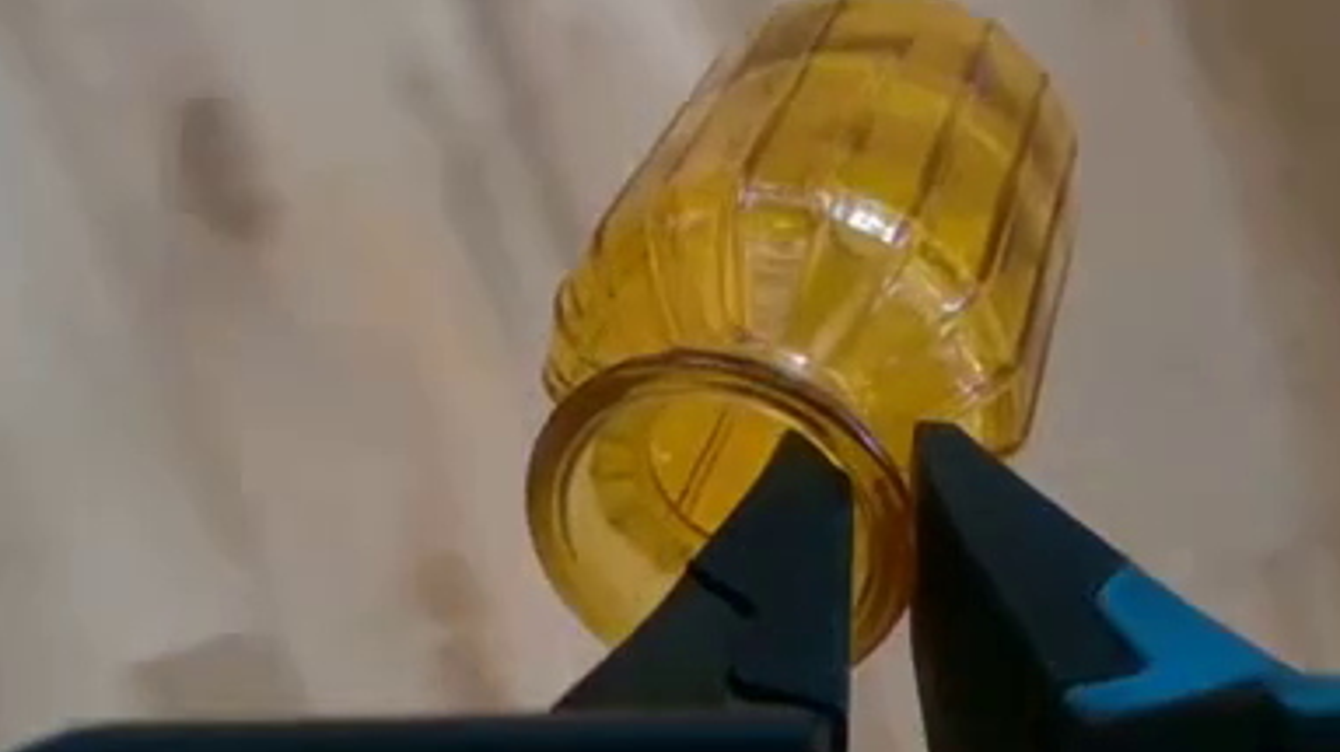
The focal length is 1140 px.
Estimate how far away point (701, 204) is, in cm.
11.1
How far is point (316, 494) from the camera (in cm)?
25.3
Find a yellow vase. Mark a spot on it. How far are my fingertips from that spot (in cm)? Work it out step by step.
Where the fingertips would meet: at (880, 478), depth ≈ 10.9 cm
Yellow vase: at (809, 288), depth ≈ 10.7 cm
Ahead = object depth − fingertip depth = 10.7 − 10.9 = -0.2 cm
Right of the fingertips ≈ -0.7 cm
Down from the fingertips ≈ -1.8 cm
Straight-line distance = √(ahead² + right² + down²) = √((-0.2)² + (-0.7)² + (-1.8)²) = 1.9 cm
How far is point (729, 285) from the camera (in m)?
0.107
